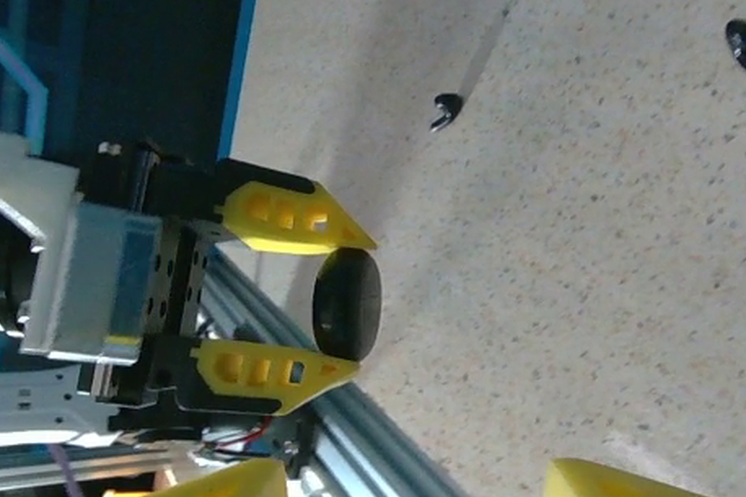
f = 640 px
[request] Which should a helper touch first if told to work through the objects from right to left in this photo, the black disc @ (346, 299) or the black earbud @ (745, 35)?
[reply] the black earbud
[request] Viewing the camera frame through a mirror by mistake, on which side of the gripper would the black earbud @ (745, 35) seem to be, right or left?
[reply] left
[request] Once the picture is rotated 180 degrees, which would have the smaller top-origin y pixel value, the black earbud @ (745, 35) or the black disc?
[reply] the black disc
